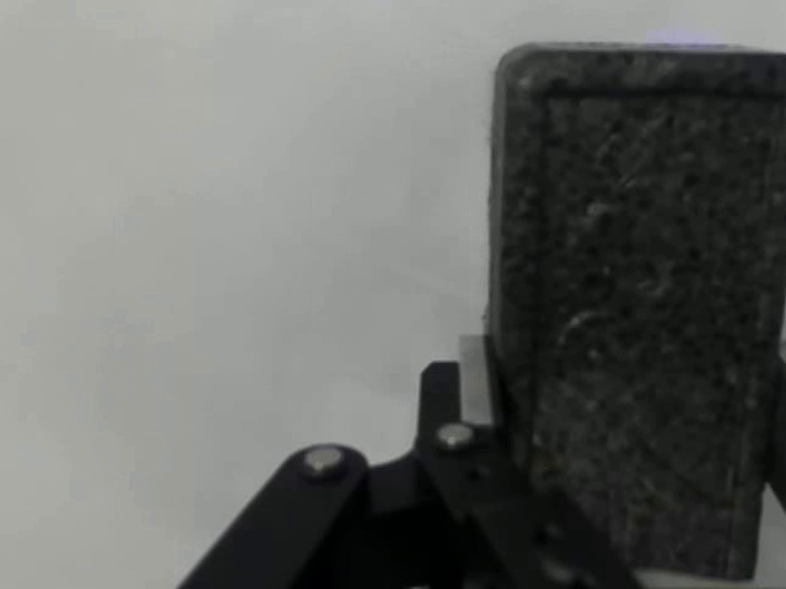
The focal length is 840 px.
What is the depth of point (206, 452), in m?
0.186
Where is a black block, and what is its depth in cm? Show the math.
Pixel: (653, 296)
Edge pixels: (489, 285), (781, 319)
Size in the image = sqrt((781 - 489)**2 + (319 - 285)**2) = 294 px
True size ~ 5.0 cm
Depth = focal length * true size / size in the image = 840 * 5.0 / 294 = 14.3 cm
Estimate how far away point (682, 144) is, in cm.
13.4
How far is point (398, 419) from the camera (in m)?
0.193
